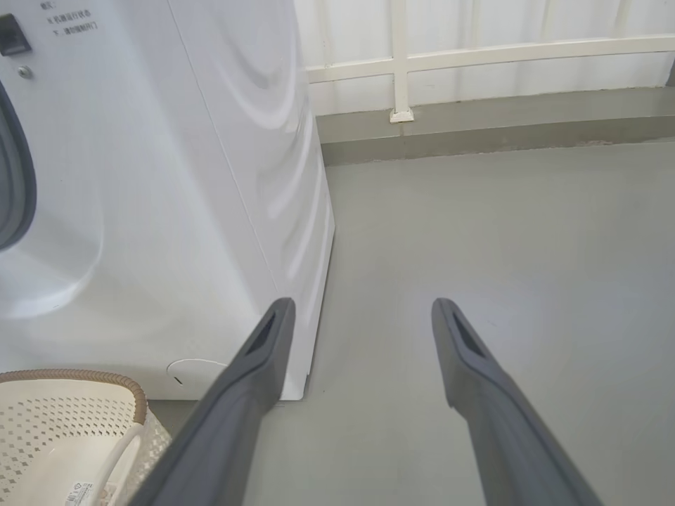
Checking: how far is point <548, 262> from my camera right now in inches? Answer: 23.3 inches.
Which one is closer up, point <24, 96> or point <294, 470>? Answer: Point <24, 96>.
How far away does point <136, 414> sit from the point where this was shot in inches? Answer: 13.6 inches.
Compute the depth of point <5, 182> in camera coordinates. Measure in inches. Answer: 10.6 inches.
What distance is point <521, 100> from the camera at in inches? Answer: 39.7 inches.
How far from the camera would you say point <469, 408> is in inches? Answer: 2.9 inches.
